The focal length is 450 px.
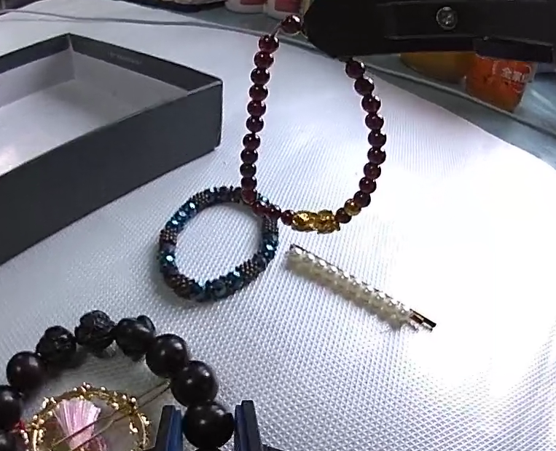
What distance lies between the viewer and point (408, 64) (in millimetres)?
421

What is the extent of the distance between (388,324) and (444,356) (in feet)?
0.08

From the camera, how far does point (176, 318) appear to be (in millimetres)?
158

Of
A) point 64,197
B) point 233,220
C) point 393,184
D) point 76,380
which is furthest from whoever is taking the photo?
point 393,184

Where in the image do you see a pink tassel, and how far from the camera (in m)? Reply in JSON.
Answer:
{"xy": [87, 433], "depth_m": 0.112}

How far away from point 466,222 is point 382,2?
0.16m

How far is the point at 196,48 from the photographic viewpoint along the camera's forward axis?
38.9 cm

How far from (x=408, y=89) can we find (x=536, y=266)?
0.685ft

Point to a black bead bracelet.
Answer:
(182, 368)

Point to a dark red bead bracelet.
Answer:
[364,92]

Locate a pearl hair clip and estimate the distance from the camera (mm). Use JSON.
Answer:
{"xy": [357, 288], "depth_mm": 179}

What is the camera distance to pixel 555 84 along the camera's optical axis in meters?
0.53

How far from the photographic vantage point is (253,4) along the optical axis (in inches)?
19.81

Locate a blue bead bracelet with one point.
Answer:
(220, 255)

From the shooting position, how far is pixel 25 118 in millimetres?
262

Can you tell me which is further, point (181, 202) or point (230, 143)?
point (230, 143)

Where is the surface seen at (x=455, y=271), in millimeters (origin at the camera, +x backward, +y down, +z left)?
(-198, 19, -83)

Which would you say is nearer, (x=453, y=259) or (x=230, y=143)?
(x=453, y=259)

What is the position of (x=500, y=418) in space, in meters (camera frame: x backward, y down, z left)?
(-0.141, 0.066, -0.086)

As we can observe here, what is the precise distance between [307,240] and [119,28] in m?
0.37

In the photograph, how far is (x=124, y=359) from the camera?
14.1 centimetres

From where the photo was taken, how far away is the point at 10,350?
136 mm
